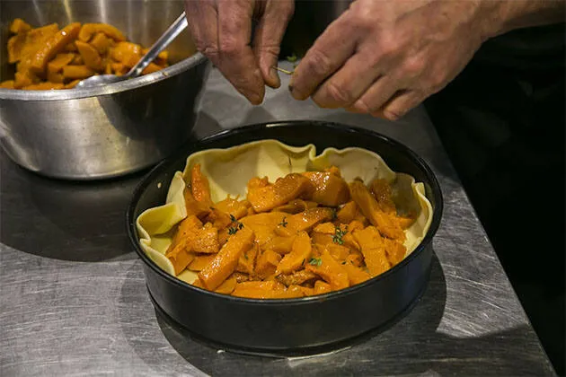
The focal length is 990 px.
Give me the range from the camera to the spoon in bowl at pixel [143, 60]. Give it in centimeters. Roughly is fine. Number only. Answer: 101
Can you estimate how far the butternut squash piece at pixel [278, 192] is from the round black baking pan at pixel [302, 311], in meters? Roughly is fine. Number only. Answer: 0.17
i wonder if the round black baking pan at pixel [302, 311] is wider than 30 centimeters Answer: no
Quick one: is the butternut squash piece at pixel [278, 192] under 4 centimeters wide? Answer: yes
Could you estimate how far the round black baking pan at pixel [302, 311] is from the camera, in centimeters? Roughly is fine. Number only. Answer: 74
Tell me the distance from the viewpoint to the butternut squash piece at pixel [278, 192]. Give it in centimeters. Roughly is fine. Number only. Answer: 89
